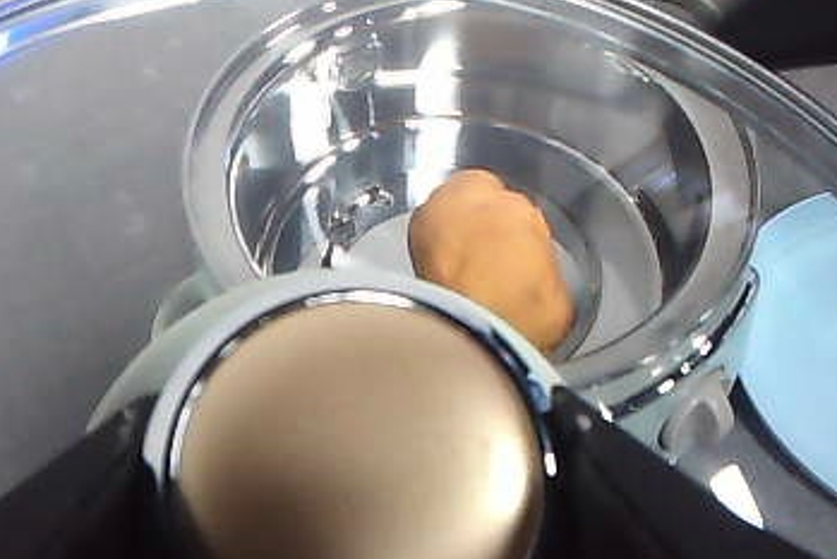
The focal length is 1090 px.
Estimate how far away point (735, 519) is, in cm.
9.6
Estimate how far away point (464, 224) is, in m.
0.481
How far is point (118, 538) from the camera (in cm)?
10.5
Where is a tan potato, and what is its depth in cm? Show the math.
Location: (483, 241)
Edge pixels: (422, 204), (572, 295)
Apparent span = sqrt((572 - 422)**2 + (295 - 204)**2) = 175 px
True span ~ 7.8 cm
Distance from the camera = focal length * true span / apparent span = 1090 * 7.8 / 175 = 48.6 cm
